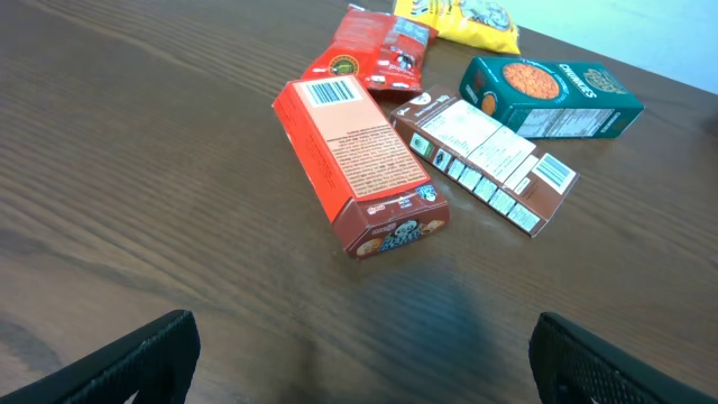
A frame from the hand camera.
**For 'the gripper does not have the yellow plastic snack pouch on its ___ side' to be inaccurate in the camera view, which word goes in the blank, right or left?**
right

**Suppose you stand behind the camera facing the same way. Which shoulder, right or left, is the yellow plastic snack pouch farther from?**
left

